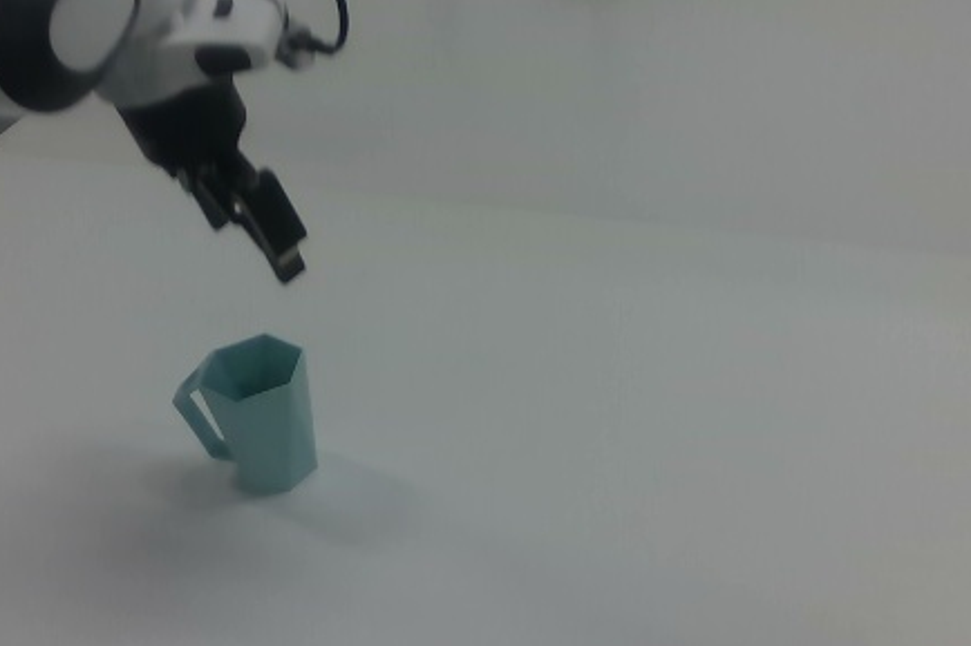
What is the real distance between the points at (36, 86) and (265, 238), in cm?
21.3
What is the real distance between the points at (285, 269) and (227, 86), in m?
0.133
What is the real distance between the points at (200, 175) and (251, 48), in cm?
12.5
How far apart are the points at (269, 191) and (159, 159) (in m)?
0.073
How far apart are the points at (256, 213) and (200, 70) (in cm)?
10.2
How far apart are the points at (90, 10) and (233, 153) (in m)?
0.179
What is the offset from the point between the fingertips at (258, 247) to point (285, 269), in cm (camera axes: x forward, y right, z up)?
-5.2, 2.3, -1.6
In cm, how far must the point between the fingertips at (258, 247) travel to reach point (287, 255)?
6.2
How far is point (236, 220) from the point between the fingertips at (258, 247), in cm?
7.8
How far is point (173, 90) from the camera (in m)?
0.817
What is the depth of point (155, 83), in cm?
80.9
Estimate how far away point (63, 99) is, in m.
0.721
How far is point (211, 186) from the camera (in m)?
0.891
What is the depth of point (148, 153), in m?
0.866
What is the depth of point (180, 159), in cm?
86.0
